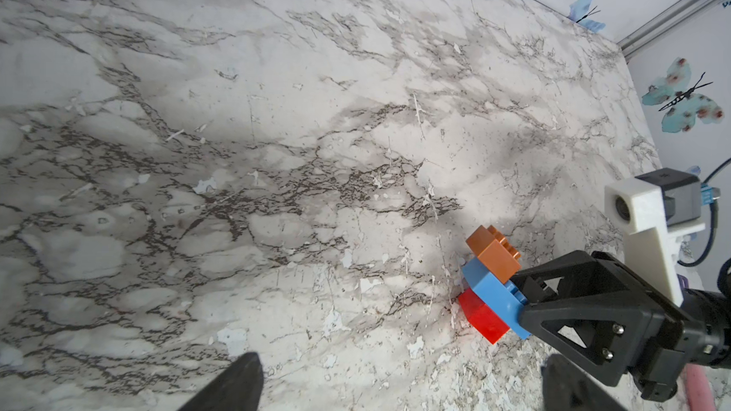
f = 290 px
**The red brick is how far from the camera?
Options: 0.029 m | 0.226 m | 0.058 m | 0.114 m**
0.226 m

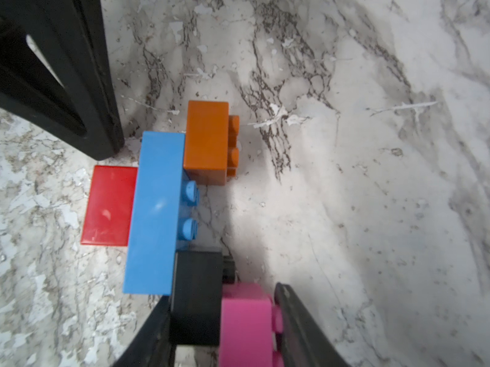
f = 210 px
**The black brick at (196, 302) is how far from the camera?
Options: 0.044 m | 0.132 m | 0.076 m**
0.076 m

